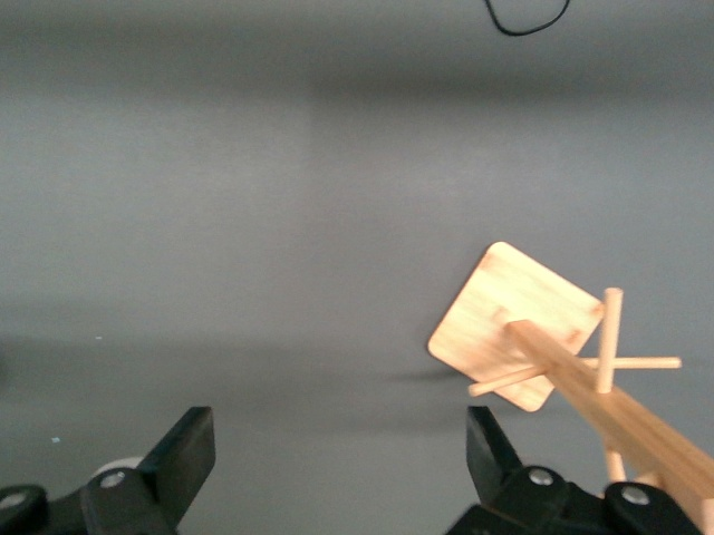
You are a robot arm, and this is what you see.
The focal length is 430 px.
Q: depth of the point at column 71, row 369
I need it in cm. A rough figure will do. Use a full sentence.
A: In this image, the depth of the point at column 71, row 369 is roughly 57cm.
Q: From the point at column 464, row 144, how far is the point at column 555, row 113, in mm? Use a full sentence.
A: A straight line from the point at column 464, row 144 to the point at column 555, row 113 would be 112mm long.
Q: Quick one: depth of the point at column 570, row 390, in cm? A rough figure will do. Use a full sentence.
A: Relative to the camera, the point at column 570, row 390 sits at a depth of 34cm.
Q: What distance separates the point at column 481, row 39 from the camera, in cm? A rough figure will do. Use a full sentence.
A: The point at column 481, row 39 has a depth from the camera of 51cm.
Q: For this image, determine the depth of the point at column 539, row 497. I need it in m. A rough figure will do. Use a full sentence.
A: The point at column 539, row 497 is at a depth of 0.10m.
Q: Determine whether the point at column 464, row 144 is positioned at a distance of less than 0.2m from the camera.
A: no
